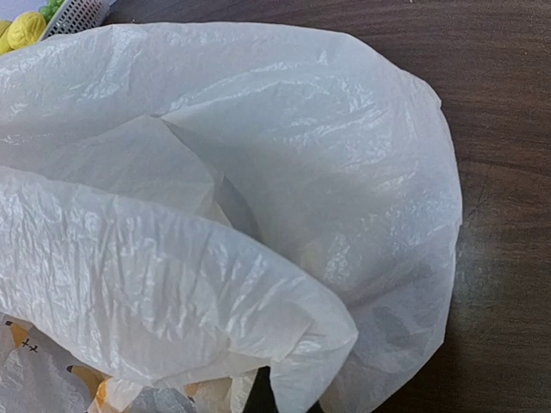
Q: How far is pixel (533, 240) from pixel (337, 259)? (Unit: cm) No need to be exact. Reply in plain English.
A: Just about 8 centimetres.
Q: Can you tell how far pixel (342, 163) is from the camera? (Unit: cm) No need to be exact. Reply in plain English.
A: It's about 12 centimetres away.
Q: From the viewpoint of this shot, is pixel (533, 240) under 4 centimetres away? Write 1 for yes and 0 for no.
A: 0
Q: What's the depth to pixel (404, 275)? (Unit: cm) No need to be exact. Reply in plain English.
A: Roughly 10 centimetres.
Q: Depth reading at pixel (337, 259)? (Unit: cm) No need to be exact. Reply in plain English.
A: It's roughly 11 centimetres from the lens.
